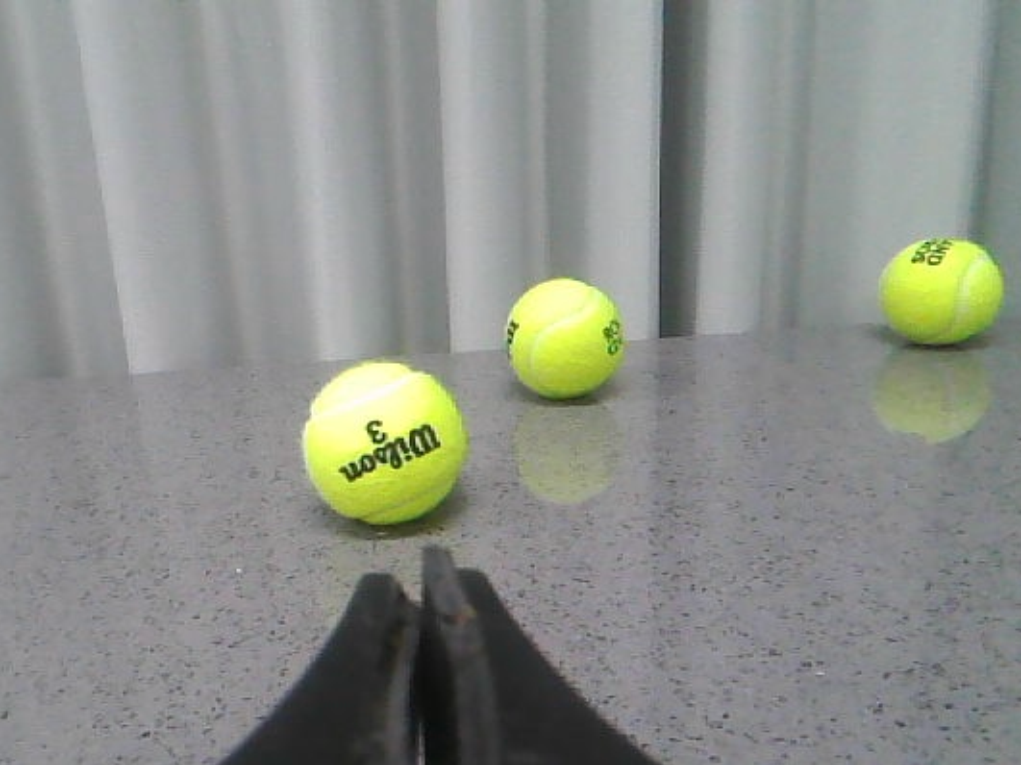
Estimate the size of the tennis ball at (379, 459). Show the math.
Physical span ~ 6.5 cm
Edge pixels: (361, 520), (407, 367)
Span in pixels = sqrt((407 - 361)**2 + (520 - 367)**2) = 160 px
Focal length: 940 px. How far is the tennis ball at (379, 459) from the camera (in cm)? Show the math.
Depth = focal length * physical span / span in pixels = 940 * 6.5 / 160 = 38.2 cm
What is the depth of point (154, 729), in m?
0.274
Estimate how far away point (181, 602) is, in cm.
34.4
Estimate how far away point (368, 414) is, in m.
0.368
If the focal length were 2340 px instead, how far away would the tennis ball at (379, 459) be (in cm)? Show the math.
Depth = focal length * physical span / span in pixels = 2340 * 6.5 / 160 = 95.1 cm
